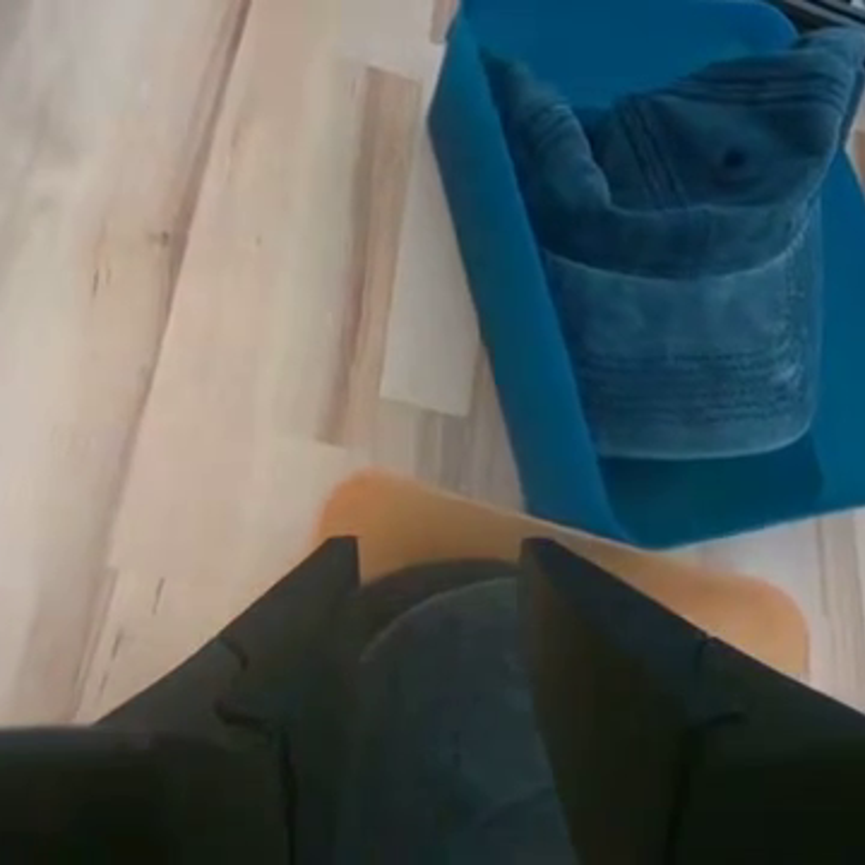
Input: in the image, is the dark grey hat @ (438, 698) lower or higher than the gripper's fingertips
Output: Lower
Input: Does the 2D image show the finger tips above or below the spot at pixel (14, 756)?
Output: Above
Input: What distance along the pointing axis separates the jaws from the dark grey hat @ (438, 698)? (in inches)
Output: Roughly 3.9 inches
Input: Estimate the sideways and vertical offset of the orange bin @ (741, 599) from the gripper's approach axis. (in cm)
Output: Right: 12.4 centimeters, then down: 10.1 centimeters
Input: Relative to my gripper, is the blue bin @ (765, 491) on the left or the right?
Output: Right
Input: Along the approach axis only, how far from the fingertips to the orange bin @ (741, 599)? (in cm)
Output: Roughly 15.1 centimeters
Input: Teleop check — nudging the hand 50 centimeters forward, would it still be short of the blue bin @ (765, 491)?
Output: No
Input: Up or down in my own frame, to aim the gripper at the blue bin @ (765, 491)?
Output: Down
